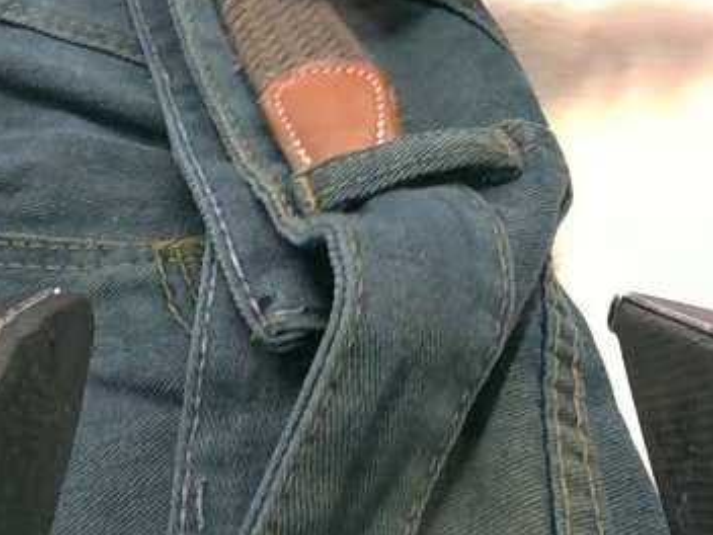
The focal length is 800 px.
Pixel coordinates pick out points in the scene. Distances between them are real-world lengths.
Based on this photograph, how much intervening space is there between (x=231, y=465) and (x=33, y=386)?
0.071m

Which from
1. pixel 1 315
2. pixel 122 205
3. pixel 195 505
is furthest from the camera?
pixel 122 205

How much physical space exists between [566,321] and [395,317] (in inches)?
2.63

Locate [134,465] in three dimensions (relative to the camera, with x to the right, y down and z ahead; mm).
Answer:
(-41, 36, 143)

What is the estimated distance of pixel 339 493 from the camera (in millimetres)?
135

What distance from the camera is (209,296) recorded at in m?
0.161

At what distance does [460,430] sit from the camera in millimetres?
169

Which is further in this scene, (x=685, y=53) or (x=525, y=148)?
(x=685, y=53)

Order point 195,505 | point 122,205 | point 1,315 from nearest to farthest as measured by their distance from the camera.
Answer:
point 1,315, point 195,505, point 122,205

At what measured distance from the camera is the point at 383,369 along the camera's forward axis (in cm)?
14.2

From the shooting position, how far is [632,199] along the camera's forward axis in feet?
0.836

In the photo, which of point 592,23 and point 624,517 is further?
point 592,23

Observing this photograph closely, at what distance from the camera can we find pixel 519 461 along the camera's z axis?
0.170m

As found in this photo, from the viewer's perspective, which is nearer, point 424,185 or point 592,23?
point 424,185

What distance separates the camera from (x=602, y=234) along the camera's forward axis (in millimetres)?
244

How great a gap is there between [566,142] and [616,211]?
31 millimetres

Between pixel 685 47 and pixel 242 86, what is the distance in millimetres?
193

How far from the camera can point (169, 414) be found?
0.150 meters

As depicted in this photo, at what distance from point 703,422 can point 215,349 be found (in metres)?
0.094

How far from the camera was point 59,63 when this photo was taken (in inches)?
7.85

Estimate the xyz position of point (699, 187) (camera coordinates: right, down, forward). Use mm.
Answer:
(110, -26, 262)

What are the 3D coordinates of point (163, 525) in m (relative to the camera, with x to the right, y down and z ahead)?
(-0.034, 0.045, 0.137)

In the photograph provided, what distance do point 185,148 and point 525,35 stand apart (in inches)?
6.47
